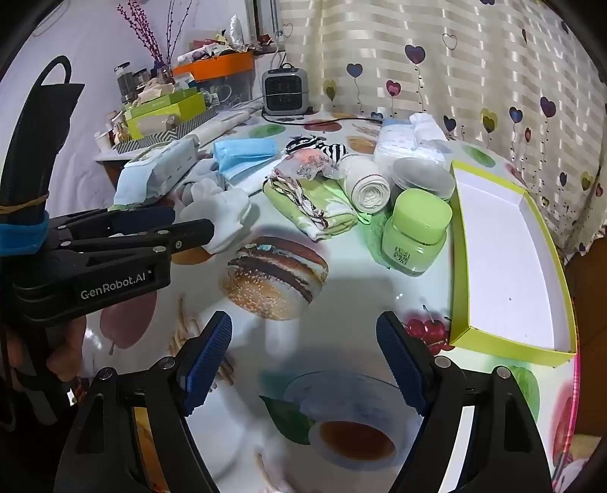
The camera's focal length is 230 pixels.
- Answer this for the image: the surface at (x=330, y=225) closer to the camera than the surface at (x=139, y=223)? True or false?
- false
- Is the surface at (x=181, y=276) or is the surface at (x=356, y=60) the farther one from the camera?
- Of the surface at (x=181, y=276) and the surface at (x=356, y=60), the more remote from the camera is the surface at (x=356, y=60).
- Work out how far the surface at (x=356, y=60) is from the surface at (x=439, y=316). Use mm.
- Measured point to point, the surface at (x=356, y=60) and the surface at (x=439, y=316) are 683 millimetres apart.
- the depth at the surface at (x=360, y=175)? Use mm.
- The surface at (x=360, y=175) has a depth from the camera of 216 millimetres.
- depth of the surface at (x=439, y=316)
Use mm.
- The surface at (x=439, y=316) appears at a camera distance of 166 millimetres.
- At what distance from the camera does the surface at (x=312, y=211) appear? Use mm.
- The camera is separated from the surface at (x=312, y=211) by 207 millimetres.
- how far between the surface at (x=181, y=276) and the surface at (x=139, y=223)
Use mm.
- The estimated distance from the surface at (x=139, y=223) to the surface at (x=181, y=276) is 72 millimetres.
